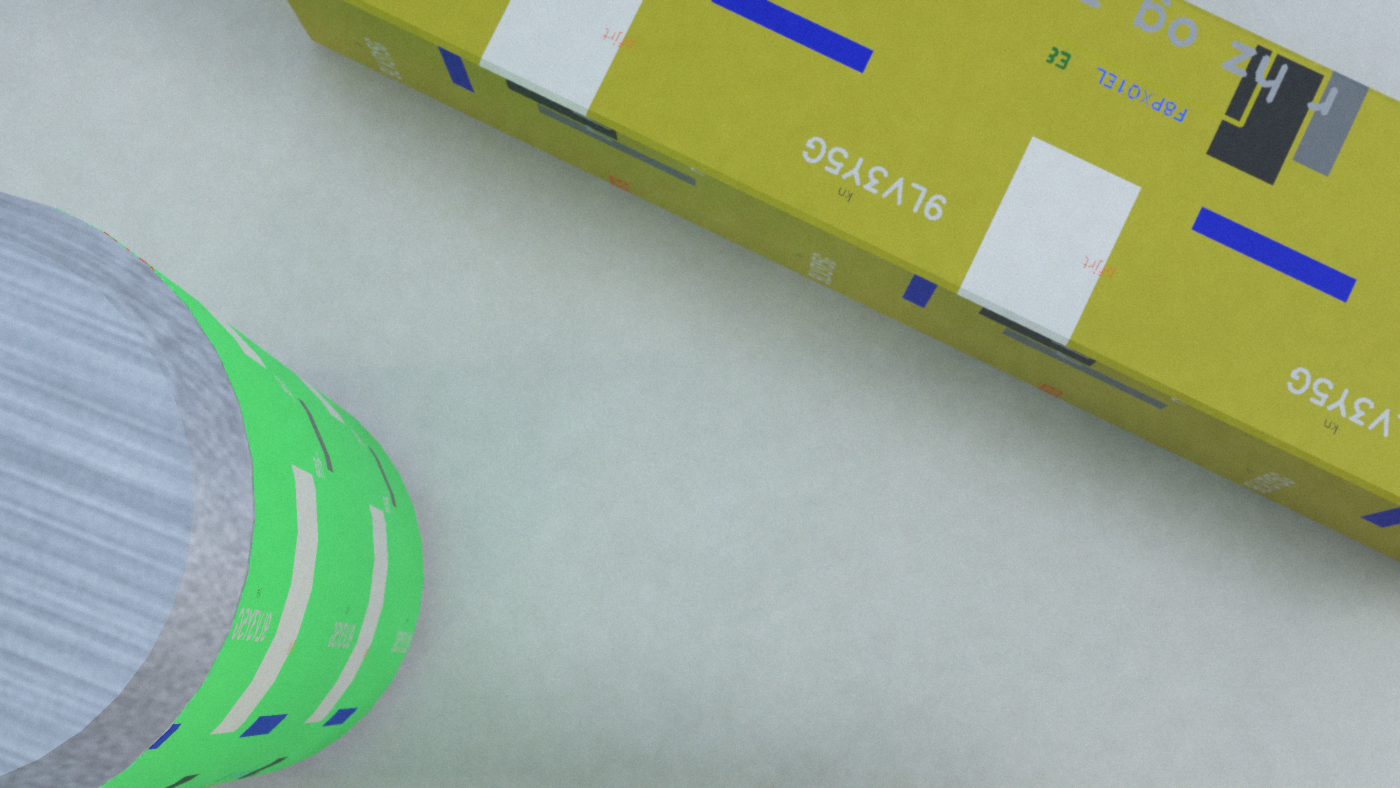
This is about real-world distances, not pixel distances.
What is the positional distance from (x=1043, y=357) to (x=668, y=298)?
0.053m

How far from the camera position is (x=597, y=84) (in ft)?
0.986

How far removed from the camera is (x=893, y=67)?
11.84 inches

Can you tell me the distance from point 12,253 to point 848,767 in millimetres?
160

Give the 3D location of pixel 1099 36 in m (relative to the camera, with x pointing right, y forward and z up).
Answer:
(0.047, 0.301, 0.042)

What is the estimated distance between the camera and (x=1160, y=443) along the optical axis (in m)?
0.331

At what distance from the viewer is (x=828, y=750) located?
1.084ft

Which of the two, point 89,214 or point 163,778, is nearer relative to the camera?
point 163,778

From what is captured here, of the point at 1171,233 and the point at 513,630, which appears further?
the point at 513,630

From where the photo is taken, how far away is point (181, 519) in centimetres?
20.0

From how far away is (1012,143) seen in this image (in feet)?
0.984

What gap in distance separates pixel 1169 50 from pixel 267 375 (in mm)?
123

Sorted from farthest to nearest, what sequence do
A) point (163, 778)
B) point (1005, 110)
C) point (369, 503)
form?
1. point (1005, 110)
2. point (369, 503)
3. point (163, 778)

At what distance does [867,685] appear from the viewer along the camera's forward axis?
1.087 feet

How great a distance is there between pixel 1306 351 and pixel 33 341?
0.157 meters

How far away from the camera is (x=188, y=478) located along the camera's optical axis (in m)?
0.200

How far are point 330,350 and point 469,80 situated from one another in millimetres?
45

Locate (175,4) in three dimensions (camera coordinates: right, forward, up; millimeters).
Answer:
(-71, 341, 52)

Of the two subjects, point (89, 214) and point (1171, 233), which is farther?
point (89, 214)

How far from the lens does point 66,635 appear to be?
0.651 ft

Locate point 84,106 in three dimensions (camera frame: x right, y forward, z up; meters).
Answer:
(-0.082, 0.340, 0.039)

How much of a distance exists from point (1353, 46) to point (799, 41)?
0.086 m

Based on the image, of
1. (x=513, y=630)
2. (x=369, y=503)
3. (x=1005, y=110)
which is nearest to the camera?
(x=369, y=503)
